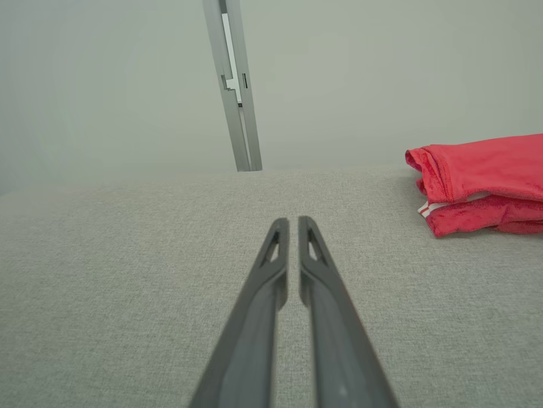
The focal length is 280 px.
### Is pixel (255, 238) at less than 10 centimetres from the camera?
no

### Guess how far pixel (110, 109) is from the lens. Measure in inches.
That's 31.3 inches.

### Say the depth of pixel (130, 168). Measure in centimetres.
It's about 88.3 centimetres away.

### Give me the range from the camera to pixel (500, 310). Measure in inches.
Looks like 8.2 inches.

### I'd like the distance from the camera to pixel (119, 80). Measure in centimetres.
That's 75.2 centimetres.

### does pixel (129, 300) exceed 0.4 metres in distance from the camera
no

